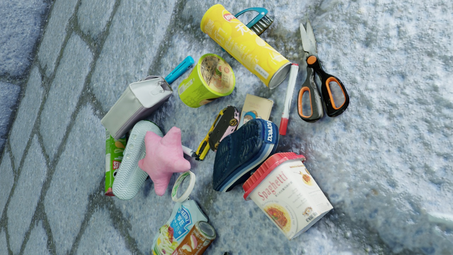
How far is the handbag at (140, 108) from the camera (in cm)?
98.8
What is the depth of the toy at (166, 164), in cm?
88.2
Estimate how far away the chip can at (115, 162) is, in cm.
109.7
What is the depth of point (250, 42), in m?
0.659
